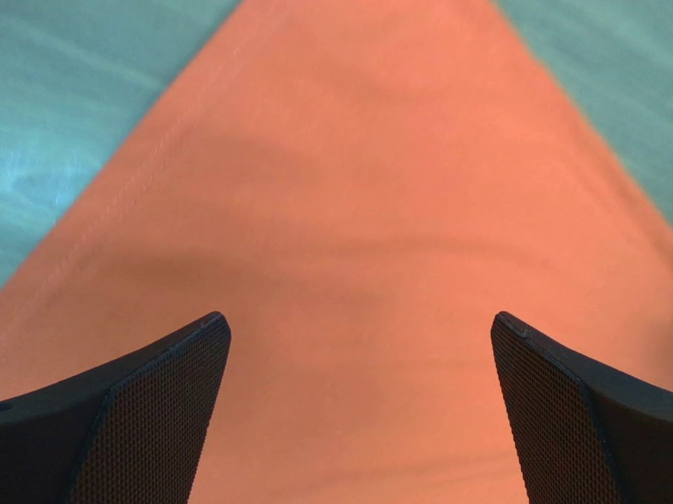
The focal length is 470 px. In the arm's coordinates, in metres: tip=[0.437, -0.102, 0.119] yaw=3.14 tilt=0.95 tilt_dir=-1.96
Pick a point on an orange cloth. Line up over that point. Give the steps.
Orange cloth: at (363, 189)
Spot straight below the gripper: (277, 301)
Error right in the image ~ 0.047 m
Error up in the image ~ 0.058 m
Image right, in the arm's axes = (cos(yaw), sin(yaw)) = (cos(3.14), sin(3.14)) = (-1.000, 0.002)
Image up, in the arm's axes = (-sin(yaw), cos(yaw)) = (-0.002, -1.000)
Move = error right * image right + error up * image up = 0.047 * (-1.000, 0.002) + 0.058 * (-0.002, -1.000) = (-0.047, -0.058) m
Goal = tip + move = (0.437, -0.102) + (-0.047, -0.058) = (0.390, -0.160) m
Length of the move = sqrt((-0.047)**2 + (-0.058)**2) = 0.075 m
Lined up before the move (within 0.02 m)? 0.075 >= 0.02, so no
